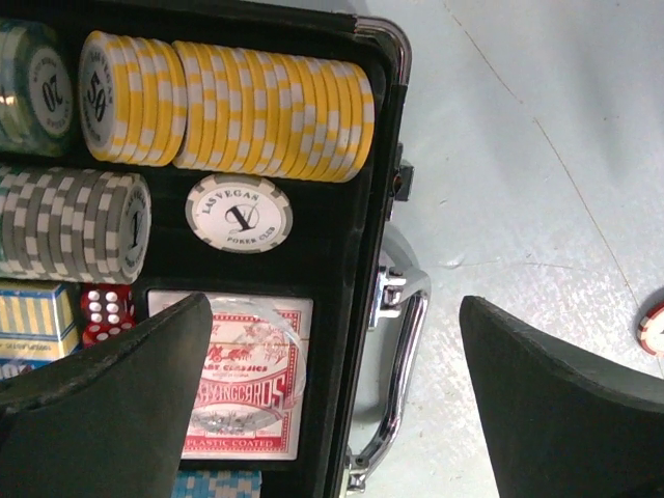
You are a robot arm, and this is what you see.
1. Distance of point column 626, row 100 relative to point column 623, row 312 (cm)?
11.1cm
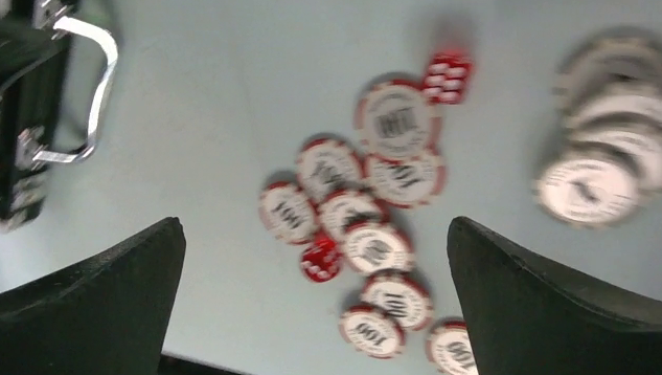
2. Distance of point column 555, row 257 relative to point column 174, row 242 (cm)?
16.8cm
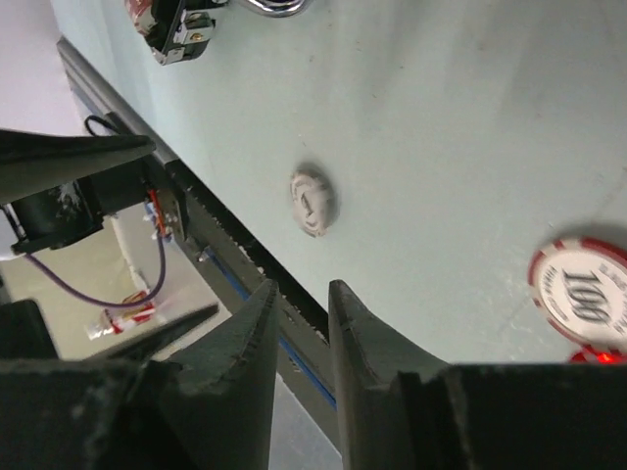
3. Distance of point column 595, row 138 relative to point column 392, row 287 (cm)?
12.1cm
